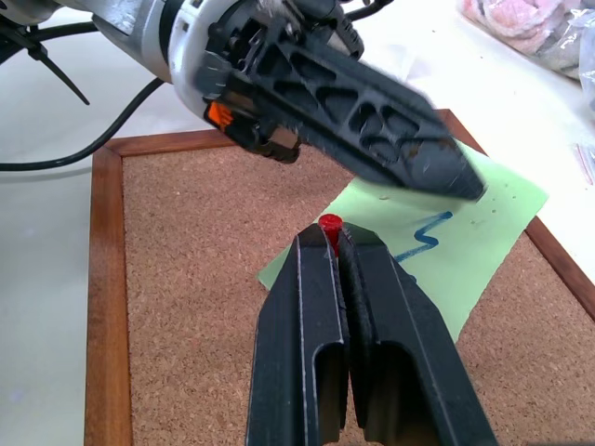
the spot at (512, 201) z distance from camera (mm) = 117
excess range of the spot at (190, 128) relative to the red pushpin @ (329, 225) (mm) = 190
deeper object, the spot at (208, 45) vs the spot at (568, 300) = spot at (568, 300)
